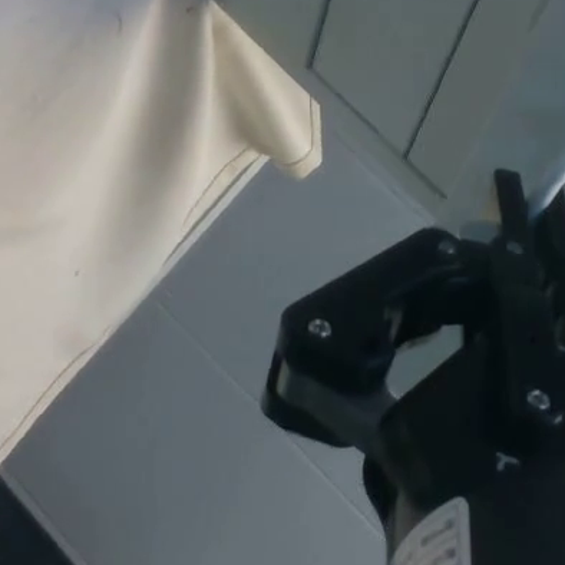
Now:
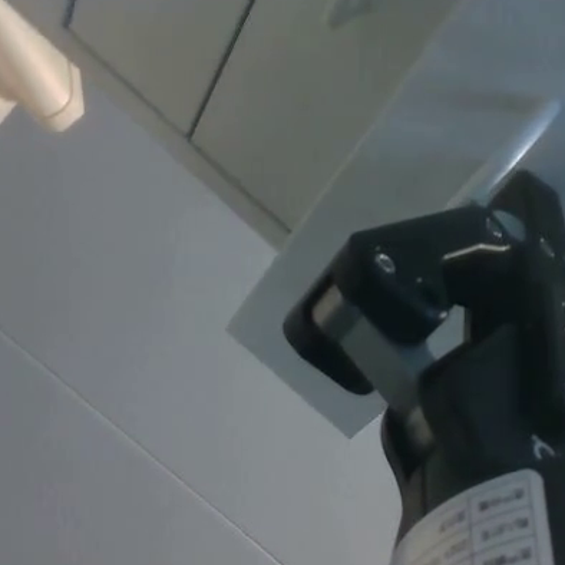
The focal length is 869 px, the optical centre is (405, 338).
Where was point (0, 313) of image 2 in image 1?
[241, 373]
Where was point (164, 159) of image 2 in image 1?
[391, 237]
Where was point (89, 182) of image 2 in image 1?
[325, 258]
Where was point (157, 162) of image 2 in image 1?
[384, 240]
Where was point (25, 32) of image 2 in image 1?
[278, 89]
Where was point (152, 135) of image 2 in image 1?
[373, 157]
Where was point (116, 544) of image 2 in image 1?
out of view
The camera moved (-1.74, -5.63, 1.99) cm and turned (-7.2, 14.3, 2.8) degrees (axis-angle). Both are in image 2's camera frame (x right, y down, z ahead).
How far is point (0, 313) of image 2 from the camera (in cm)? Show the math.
Match in image 1: (241, 373)
Lens distortion: small
Without the rotation = (241, 373) rotated by (7.2, -14.3, -2.8) degrees = (-2, 276)
Disparity in y = 276 - 313 = -37 px
Pixels from centre = 276 - 338 = -62 px
Depth = (focal length * move down - pixels from centre * move ahead) / disparity = (869 * (-5.63) - (-62) * 1.99) / (-37) = (-4892.47 - (-123.38)) / (-37) = -4769.09 / (-37) = 128.9 cm
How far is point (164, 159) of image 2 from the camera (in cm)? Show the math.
Match in image 1: (391, 237)
Lens distortion: small
Without the rotation = (391, 237) rotated by (7.2, -14.3, -2.8) degrees = (157, 124)
Disparity in y = 124 - 159 = -35 px
Pixels from centre = 124 - 338 = -214 px
Depth = (focal length * move down - pixels from centre * move ahead) / disparity = (869 * (-5.63) - (-214) * 1.99) / (-35) = (-4892.47 - (-425.86)) / (-35) = -4466.61 / (-35) = 127.6 cm
